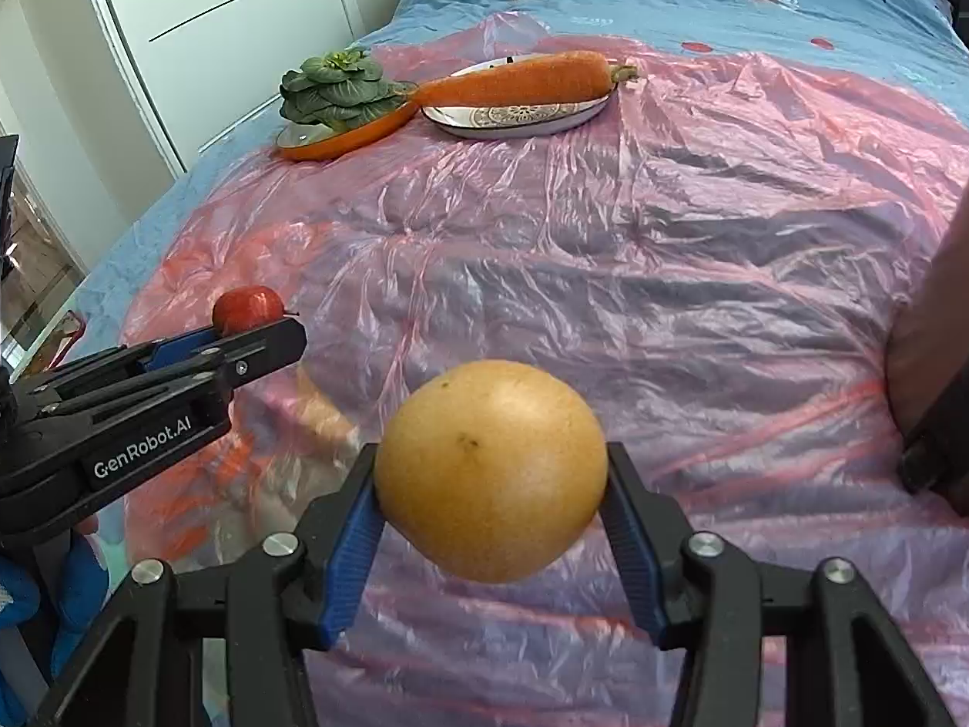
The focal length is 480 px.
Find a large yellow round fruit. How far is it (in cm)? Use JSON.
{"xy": [491, 464], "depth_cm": 8.7}
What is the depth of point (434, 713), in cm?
12.2
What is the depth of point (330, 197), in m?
0.35
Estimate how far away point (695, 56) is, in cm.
44.7
